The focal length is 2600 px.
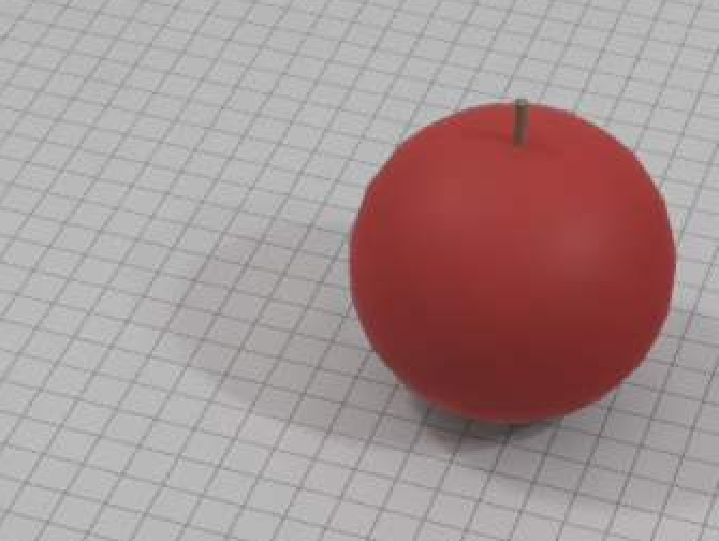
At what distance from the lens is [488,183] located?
19.97 inches

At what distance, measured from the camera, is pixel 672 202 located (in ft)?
1.966

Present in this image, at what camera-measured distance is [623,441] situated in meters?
0.539

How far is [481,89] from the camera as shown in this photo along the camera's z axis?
632 mm

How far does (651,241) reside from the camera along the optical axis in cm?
51.5

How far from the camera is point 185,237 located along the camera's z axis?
0.588m

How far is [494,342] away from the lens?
0.505m
